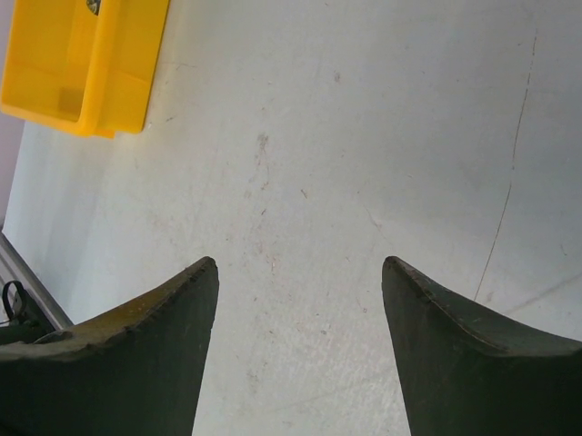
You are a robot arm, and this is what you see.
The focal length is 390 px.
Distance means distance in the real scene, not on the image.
Euclidean distance the point at <326, 375> to the point at <414, 356> = 0.146 m
camera distance the point at <174, 44> minus the point at <273, 248> = 0.094 m
the point at <524, 220>–the point at <273, 248> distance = 0.155 m
the point at <185, 293> z-depth = 0.110 m
the point at <326, 375> z distance from camera = 0.240 m
the point at <436, 349> distance from lens = 0.088 m
true distance the point at <174, 44> to the point at <185, 293> = 0.326 m
